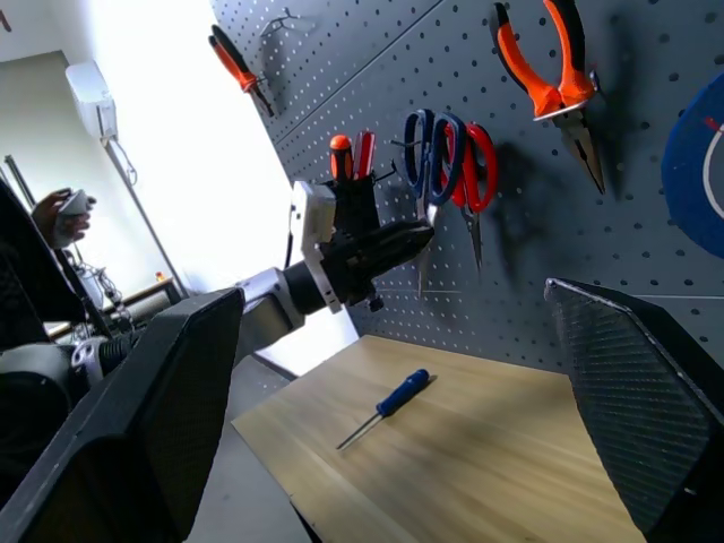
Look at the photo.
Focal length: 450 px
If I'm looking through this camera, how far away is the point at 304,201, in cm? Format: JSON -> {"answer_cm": 35.3}
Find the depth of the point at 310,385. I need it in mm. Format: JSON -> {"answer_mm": 762}
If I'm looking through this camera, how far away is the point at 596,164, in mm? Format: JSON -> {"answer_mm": 314}
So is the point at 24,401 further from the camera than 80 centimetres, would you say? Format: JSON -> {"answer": false}
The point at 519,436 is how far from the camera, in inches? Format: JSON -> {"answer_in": 16.3}
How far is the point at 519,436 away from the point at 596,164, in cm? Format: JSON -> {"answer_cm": 25.2}
